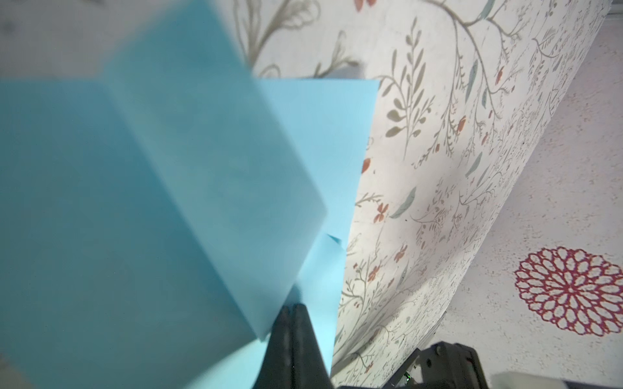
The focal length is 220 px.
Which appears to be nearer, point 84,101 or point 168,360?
point 84,101

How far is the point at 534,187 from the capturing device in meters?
0.517

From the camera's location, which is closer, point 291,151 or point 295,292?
point 291,151

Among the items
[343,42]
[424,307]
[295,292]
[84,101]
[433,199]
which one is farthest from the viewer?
[424,307]

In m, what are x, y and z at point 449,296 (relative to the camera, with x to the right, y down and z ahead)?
(0.392, 0.242, 0.542)

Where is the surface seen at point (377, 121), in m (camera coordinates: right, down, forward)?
(0.034, -0.027, 0.088)

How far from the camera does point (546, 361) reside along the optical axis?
0.506 meters

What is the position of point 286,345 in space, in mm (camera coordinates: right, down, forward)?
(-2, 46, 70)

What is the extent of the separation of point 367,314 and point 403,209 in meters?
0.090

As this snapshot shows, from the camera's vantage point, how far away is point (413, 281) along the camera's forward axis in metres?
0.233

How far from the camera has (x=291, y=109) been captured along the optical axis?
0.061 m

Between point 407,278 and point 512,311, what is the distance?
58.7 cm

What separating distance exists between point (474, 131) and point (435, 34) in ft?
0.380

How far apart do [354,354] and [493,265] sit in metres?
0.603

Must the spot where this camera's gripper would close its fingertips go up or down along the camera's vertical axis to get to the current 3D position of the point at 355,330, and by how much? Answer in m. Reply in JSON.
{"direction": "down", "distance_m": 0.051}

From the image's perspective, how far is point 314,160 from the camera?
2.90 inches

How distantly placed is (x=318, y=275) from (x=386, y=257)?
7.6 cm

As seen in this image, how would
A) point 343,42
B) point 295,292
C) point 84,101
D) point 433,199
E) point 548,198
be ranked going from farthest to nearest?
point 548,198 → point 433,199 → point 295,292 → point 343,42 → point 84,101

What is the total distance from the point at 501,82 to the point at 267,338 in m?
0.232

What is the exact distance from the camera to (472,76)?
128 millimetres

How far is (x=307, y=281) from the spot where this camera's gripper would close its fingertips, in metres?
0.016

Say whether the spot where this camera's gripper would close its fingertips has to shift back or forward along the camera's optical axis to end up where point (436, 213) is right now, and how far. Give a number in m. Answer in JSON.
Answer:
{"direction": "forward", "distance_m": 0.096}

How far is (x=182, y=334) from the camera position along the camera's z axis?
0.215ft

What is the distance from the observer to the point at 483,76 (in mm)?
140

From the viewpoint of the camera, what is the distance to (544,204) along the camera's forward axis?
0.506 m

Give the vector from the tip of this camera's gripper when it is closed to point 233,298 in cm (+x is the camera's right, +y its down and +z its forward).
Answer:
(-1.9, -1.8, -2.1)
